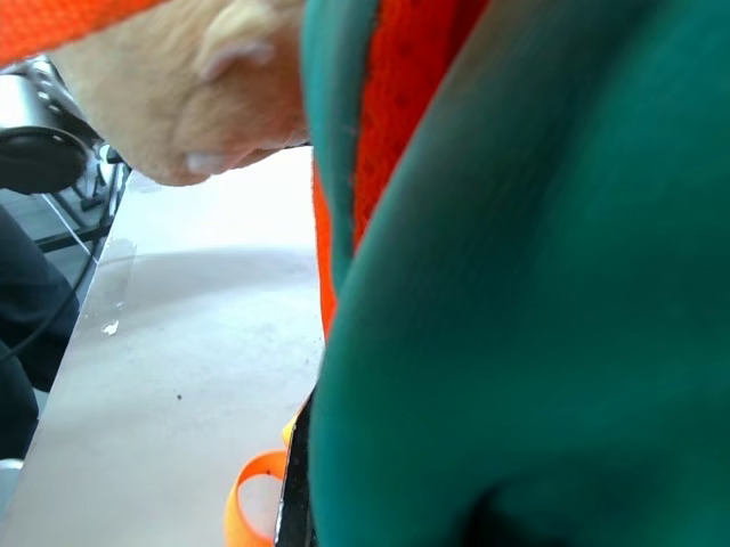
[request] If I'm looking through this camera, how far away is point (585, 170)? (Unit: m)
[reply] about 0.063 metres
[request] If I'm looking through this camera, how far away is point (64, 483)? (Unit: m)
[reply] about 0.243 metres
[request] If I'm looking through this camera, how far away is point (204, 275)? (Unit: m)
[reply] about 0.391 metres
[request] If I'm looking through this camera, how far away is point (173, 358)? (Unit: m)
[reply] about 0.315 metres
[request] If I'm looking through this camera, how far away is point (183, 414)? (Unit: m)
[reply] about 0.277 metres
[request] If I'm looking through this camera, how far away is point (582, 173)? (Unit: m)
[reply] about 0.063 metres
